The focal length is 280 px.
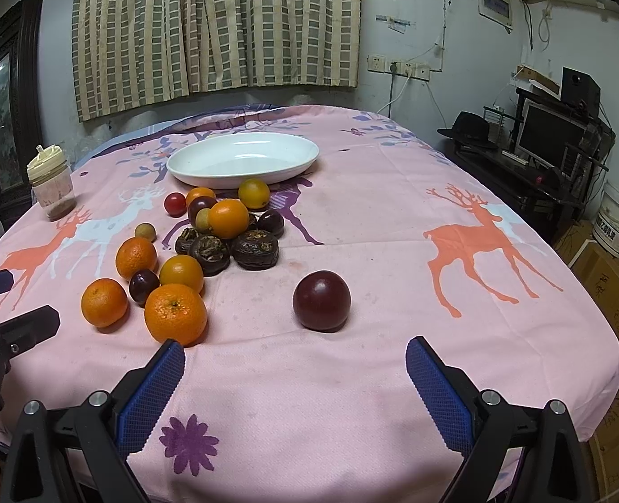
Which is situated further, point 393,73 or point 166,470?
point 393,73

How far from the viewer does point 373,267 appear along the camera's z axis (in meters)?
0.244

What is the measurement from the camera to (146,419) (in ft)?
0.212

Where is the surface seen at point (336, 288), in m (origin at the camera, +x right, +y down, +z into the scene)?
(0.018, 0.024, 0.181)

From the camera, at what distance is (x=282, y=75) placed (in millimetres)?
1033

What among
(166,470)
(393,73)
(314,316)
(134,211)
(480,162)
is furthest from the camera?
(393,73)

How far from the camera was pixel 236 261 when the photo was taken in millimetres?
242

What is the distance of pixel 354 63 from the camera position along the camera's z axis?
3.221 ft

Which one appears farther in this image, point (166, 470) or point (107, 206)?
point (107, 206)

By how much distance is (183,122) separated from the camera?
0.655 m

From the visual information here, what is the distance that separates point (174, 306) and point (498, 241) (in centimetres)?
34.7

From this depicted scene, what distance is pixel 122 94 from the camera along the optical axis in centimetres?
96.5

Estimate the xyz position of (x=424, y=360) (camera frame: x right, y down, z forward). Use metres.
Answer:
(0.044, 0.040, 0.091)

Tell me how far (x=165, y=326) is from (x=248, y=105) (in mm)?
751

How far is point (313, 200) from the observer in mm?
350

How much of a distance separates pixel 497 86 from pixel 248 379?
5.908 ft

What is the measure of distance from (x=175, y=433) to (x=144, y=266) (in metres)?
0.155

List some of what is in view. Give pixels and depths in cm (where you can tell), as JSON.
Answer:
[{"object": "monitor", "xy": [549, 137]}, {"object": "red tomato", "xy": [174, 204], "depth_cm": 31.3}, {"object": "white oval dish", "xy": [244, 159], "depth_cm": 47.5}, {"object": "lidded jar", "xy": [51, 189]}]
